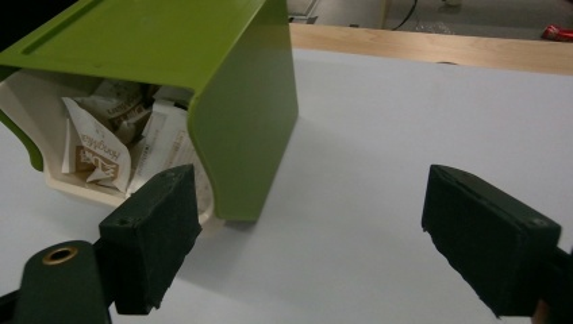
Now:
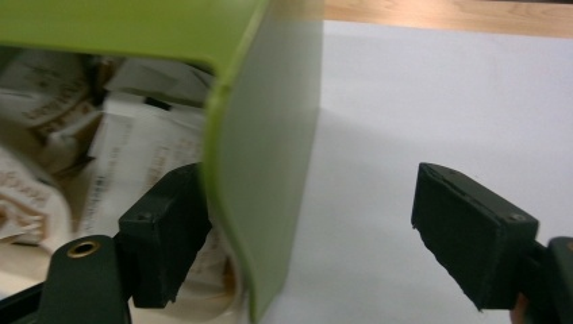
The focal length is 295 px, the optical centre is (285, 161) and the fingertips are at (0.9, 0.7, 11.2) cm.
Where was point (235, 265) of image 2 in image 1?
[209, 188]
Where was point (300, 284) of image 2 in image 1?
[270, 230]
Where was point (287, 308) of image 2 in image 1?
[255, 243]
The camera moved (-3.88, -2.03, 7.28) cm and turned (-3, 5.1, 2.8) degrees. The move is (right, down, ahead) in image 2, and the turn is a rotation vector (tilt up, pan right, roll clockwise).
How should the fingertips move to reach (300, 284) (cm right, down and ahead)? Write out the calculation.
Match in image 1: (270, 230)
Lens distortion: small
Corrected for the turn = (270, 230) rotated by (3, -5.1, -2.8) degrees = (247, 216)
Parallax in y = 216 - 284 = -68 px
Pixels from centre = 216 - 161 = 55 px
Depth = (focal length × move down - pixels from centre × move ahead) / parallax = (295 × (-2.03) - 55 × 7.28) / (-68) = (-598.85 - 400.4) / (-68) = -999.25 / (-68) = 14.7 cm
Right of the camera = (x - centre x) × depth / focal length = (300 - 285) × 14.7 / 295 = 0.7 cm
Down from the camera = (y - centre y) × depth / focal length = (284 - 161) × 14.7 / 295 = 6.1 cm
From the fingertips = (right, down, depth) - fingertips = (0.7, 6.1, 14.7) - (0.9, 0.7, 11.2) = (-0.2, 5.4, 3.5) cm
Between the fingers? no
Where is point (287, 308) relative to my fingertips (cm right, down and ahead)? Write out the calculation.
Match in image 1: (255, 243)
Lens distortion: small
Corrected for the turn = (255, 243) rotated by (3, -5.1, -2.8) degrees = (232, 229)
Parallax in y = 229 - 308 = -79 px
Pixels from centre = 229 - 161 = 68 px
Depth = (focal length × move down - pixels from centre × move ahead) / parallax = (295 × (-2.03) - 68 × 7.28) / (-79) = (-598.85 - 495.04) / (-79) = -1093.89 / (-79) = 13.8 cm
Right of the camera = (x - centre x) × depth / focal length = (287 - 285) × 13.8 / 295 = 0.1 cm
Down from the camera = (y - centre y) × depth / focal length = (308 - 161) × 13.8 / 295 = 6.9 cm
From the fingertips = (right, down, depth) - fingertips = (0.1, 6.9, 13.8) - (0.9, 0.7, 11.2) = (-0.8, 6.2, 2.6) cm
Between the fingers? no
